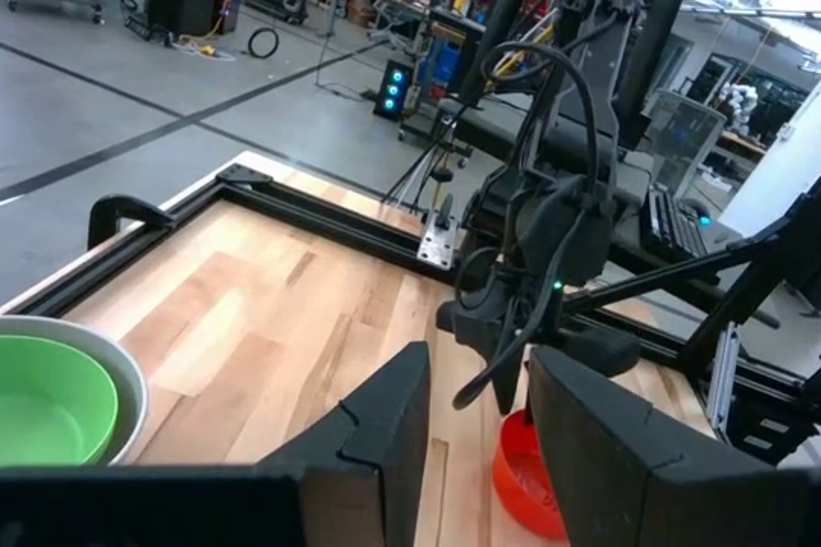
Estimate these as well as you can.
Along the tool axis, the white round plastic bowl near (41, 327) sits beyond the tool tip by 0.193 meters.
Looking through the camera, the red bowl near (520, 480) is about 0.451 meters away.
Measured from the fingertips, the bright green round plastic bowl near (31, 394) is 0.357 meters away.
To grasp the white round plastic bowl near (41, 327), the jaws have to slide left.
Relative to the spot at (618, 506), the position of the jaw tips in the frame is higher.
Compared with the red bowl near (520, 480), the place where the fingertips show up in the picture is higher.
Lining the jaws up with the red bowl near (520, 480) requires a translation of 0.067 meters right and 0.274 meters down.
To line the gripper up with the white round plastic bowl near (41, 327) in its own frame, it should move 0.271 meters left and 0.085 meters down.
